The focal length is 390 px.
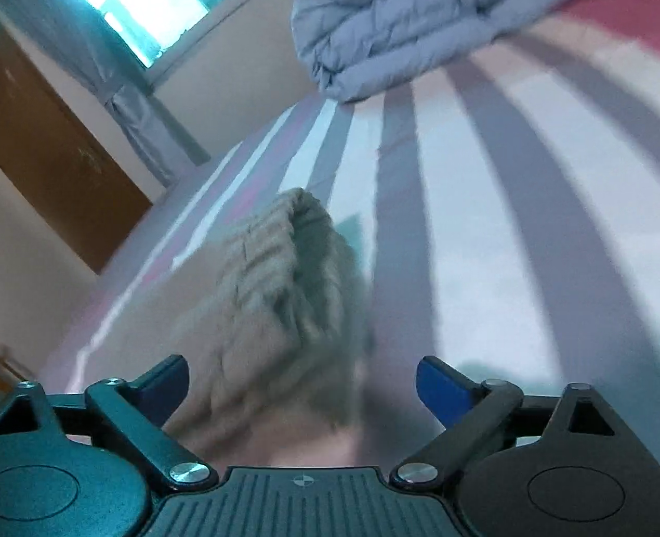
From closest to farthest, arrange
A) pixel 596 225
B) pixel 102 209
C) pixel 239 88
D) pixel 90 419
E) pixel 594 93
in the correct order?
pixel 90 419
pixel 596 225
pixel 594 93
pixel 239 88
pixel 102 209

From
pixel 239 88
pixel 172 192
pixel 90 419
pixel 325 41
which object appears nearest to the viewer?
pixel 90 419

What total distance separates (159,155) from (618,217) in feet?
5.705

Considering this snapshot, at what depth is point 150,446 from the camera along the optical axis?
0.063m

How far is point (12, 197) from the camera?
6.148ft

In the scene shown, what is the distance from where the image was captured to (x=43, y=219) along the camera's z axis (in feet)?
6.687

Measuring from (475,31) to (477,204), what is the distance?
0.425 m

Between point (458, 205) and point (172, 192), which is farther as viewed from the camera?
point (172, 192)

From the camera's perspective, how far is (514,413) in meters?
0.080

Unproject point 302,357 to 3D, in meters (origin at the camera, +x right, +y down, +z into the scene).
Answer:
(-0.015, 0.049, 0.210)

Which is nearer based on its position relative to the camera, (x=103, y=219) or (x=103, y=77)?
(x=103, y=77)

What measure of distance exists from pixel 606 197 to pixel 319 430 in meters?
0.216

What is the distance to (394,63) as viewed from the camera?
567mm

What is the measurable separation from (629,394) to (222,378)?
20.4 centimetres

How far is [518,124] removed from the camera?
0.961 ft

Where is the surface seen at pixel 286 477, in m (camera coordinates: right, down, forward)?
(-0.007, 0.034, 0.057)

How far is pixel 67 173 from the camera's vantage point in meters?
1.799

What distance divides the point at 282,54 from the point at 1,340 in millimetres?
2128

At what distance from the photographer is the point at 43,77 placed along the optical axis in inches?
56.74

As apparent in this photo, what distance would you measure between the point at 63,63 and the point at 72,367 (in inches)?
59.84

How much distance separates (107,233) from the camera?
206.3 centimetres

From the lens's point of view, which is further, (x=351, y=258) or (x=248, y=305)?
(x=351, y=258)

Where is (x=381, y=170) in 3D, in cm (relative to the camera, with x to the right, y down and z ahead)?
(5.3, -9.8, 38.4)
